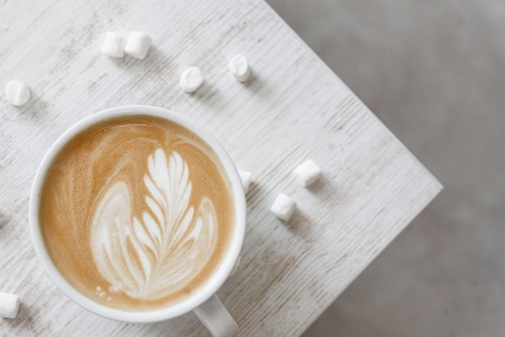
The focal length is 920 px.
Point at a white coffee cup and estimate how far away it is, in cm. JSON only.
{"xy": [207, 289], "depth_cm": 42.8}
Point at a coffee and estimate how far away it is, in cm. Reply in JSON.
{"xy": [137, 212], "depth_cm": 43.3}
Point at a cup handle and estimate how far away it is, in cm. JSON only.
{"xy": [217, 319], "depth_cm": 42.9}
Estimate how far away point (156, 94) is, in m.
0.477
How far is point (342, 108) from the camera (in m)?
0.478
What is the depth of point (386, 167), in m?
0.479
